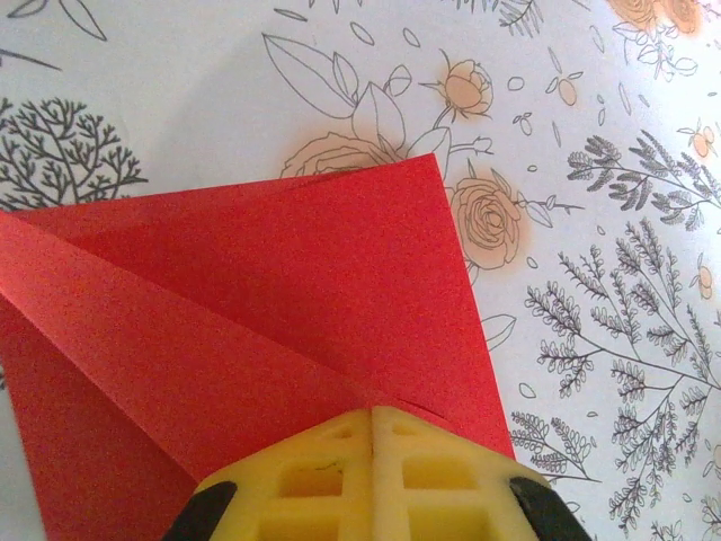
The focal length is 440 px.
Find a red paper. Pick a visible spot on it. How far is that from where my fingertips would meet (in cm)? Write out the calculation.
Where the fingertips would meet: at (372, 431), depth: about 9.4 cm
Red paper: at (192, 327), depth: about 7.9 cm
Ahead = object depth - fingertip depth = 7.9 - 9.4 = -1.5 cm
Right of the fingertips: about -3.3 cm
Down from the fingertips: about -2.4 cm
Total distance = sqrt(ahead^2 + right^2 + down^2) = sqrt((-1.5)^2 + (-3.3)^2 + (-2.4)^2) = 4.3 cm
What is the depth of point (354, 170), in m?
0.105
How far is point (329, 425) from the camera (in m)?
0.083
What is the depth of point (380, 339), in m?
0.098
